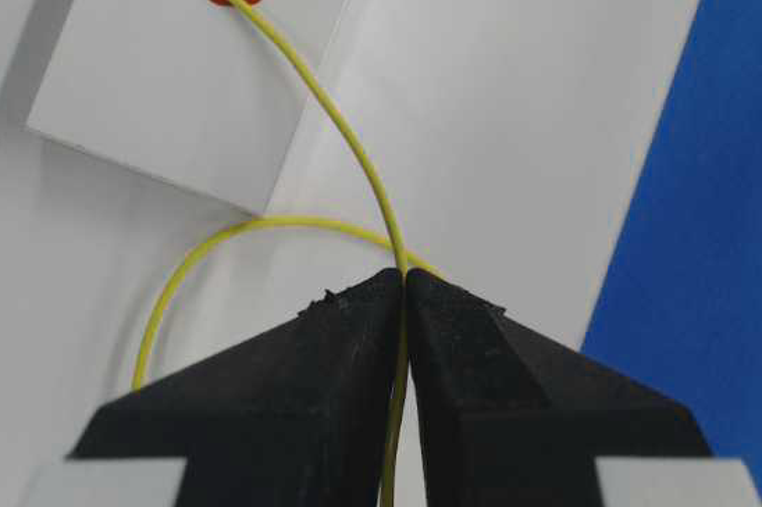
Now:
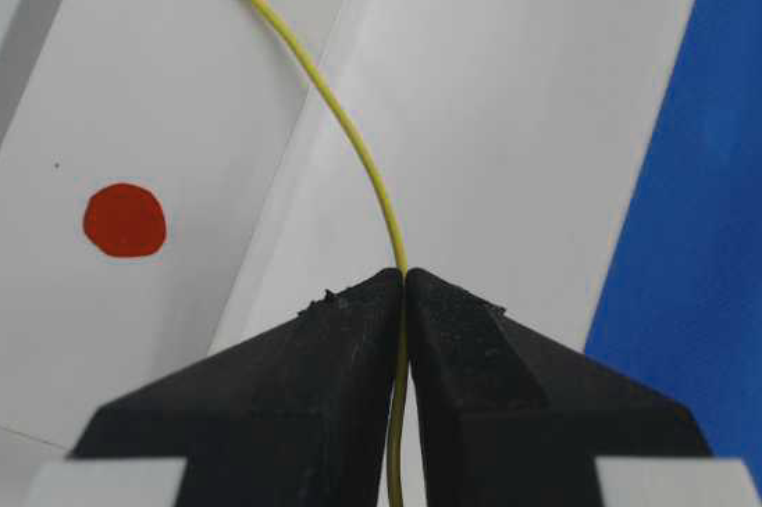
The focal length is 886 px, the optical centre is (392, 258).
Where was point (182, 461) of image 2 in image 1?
on the gripper
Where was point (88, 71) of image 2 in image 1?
out of view
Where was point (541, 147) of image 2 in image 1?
out of view
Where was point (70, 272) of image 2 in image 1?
[179, 19]
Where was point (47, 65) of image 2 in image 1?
out of view
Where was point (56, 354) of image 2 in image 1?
[167, 96]
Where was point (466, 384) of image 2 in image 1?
on the gripper
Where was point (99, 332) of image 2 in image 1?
[206, 76]
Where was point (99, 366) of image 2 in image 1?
[207, 108]
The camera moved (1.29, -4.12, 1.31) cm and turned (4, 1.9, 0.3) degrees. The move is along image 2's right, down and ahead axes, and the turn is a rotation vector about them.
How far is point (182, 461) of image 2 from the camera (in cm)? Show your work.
In image 1: it moves with the camera, so can't triangulate
Estimated depth ≈ 7.0 cm
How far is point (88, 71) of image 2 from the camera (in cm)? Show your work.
In image 1: out of view, so can't triangulate
Estimated depth ≈ 18.2 cm
